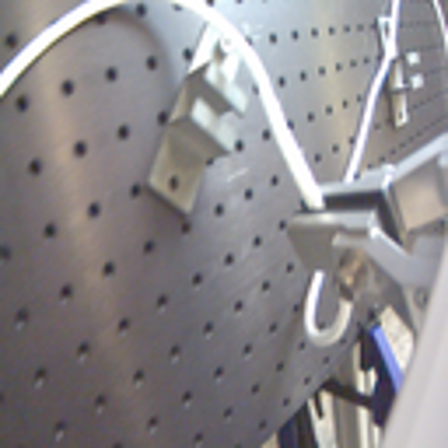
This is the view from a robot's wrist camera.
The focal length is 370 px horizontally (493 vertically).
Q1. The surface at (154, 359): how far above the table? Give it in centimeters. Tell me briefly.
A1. Its height is 0.0 centimetres.

